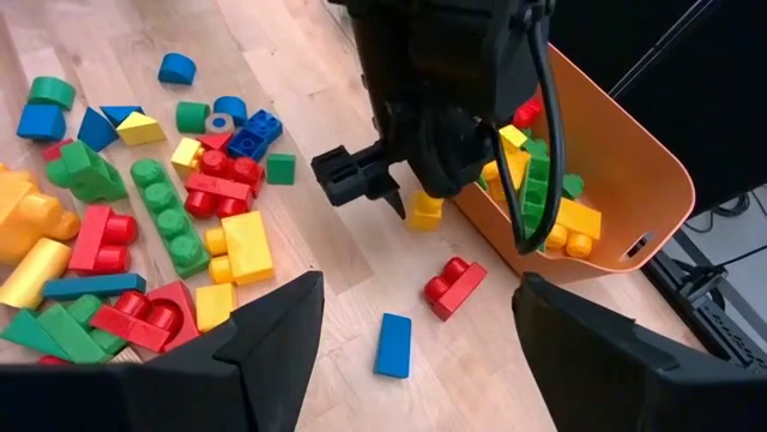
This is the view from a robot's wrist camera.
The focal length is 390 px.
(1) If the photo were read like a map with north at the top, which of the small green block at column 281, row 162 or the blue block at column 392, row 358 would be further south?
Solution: the blue block
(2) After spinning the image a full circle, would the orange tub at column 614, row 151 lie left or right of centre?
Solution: right
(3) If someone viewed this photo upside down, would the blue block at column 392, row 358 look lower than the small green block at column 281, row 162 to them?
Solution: no
